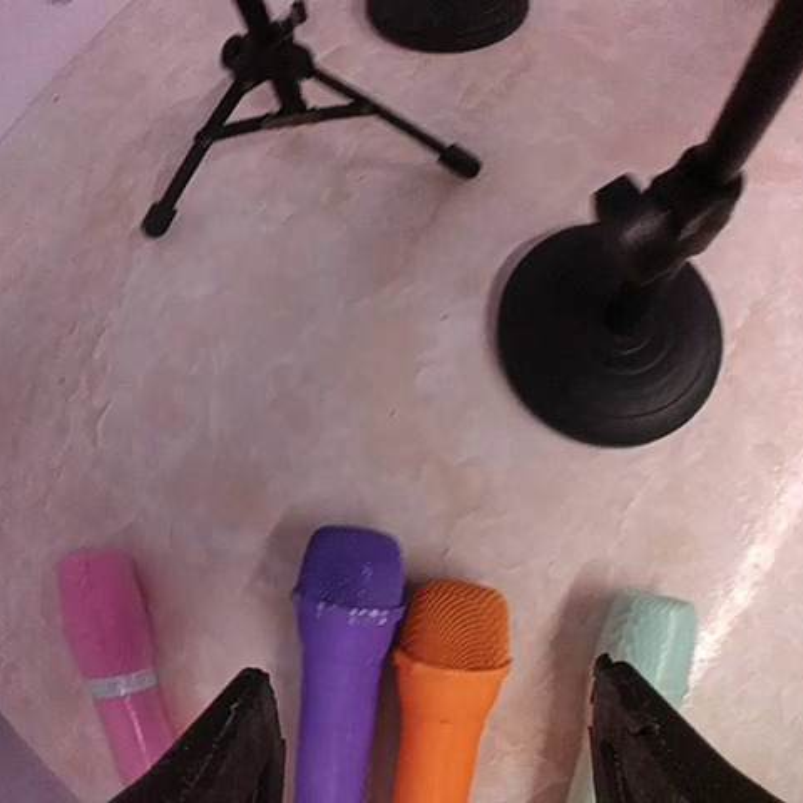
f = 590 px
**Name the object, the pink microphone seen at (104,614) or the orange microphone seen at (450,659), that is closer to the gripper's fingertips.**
the orange microphone

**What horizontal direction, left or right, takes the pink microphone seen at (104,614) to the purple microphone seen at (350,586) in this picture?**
right

